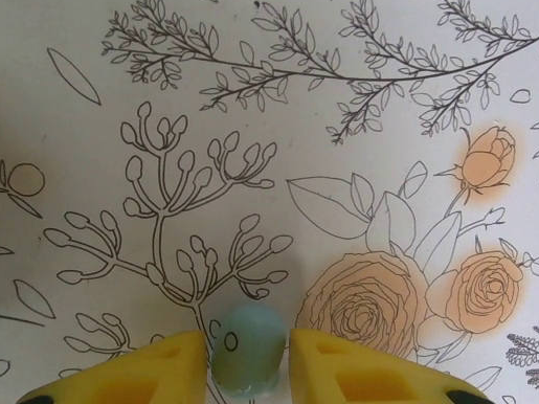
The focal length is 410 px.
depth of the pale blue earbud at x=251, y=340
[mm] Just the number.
90
